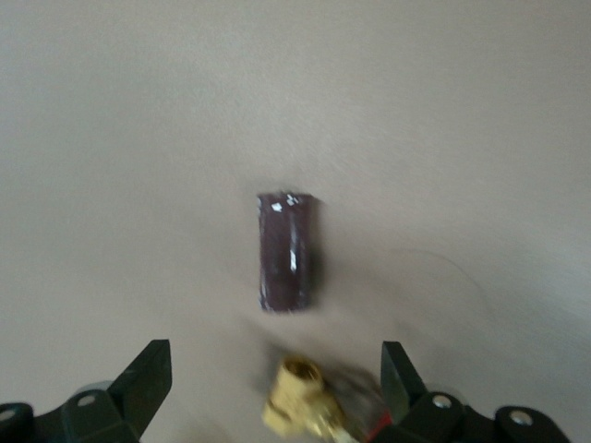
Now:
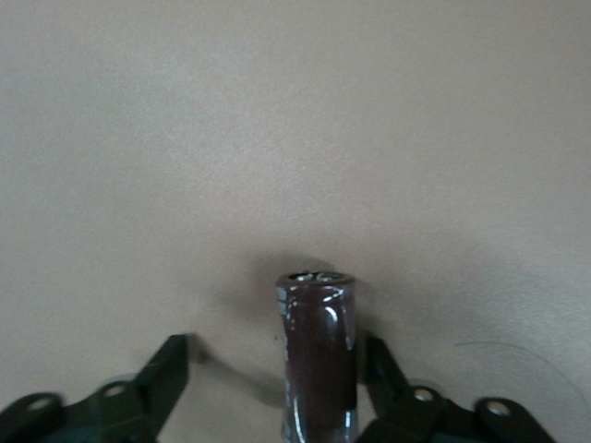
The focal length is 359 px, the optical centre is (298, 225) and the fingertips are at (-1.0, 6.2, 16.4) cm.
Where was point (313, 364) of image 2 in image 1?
[276, 250]
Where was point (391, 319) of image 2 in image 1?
[344, 230]
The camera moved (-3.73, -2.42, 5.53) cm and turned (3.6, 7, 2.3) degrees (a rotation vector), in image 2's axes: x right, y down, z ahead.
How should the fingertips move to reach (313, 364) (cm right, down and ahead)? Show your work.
Same point in image 1: (276, 250)
Lens distortion: small
With the camera's turn undone = (276, 250) rotated by (-3.6, -7, -2.3) degrees = (233, 275)
Parallax in y = 275 - 364 = -89 px
Pixels from centre = 275 - 225 = 50 px
Depth = (focal length * move down - pixels from centre * move ahead) / parallax = (359 * (-2.42) - 50 * 5.53) / (-89) = (-868.78 - 276.5) / (-89) = -1145.28 / (-89) = 12.9 cm
Right of the camera = (x - centre x) * depth / focal length = (313 - 298) * 12.9 / 359 = 0.5 cm
Down from the camera = (y - centre y) * depth / focal length = (364 - 225) * 12.9 / 359 = 5.0 cm
From the fingertips = (right, down, depth) - fingertips = (0.5, 5.0, 12.9) - (-1.0, 6.2, 16.4) = (1.5, -1.2, -3.5) cm
Is that point where the fingertips would close? maybe
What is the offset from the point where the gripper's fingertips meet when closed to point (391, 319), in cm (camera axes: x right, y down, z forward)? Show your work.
Same point in image 1: (344, 230)
Lens distortion: small
With the camera's turn undone = (344, 230) rotated by (-3.6, -7, -2.3) degrees = (301, 252)
Parallax in x = 301 - 391 = -90 px
Pixels from centre = 301 - 298 = 3 px
Depth = (focal length * move right - pixels from centre * move ahead) / parallax = (359 * (-3.73) - 3 * 5.53) / (-90) = (-1339.07 - 16.59) / (-90) = -1355.66 / (-90) = 15.1 cm
Right of the camera = (x - centre x) * depth / focal length = (391 - 298) * 15.1 / 359 = 3.9 cm
Down from the camera = (y - centre y) * depth / focal length = (319 - 225) * 15.1 / 359 = 4.0 cm
From the fingertips = (right, down, depth) - fingertips = (3.9, 4.0, 15.1) - (-1.0, 6.2, 16.4) = (4.9, -2.2, -1.3) cm
Is that point where the fingertips would close? no
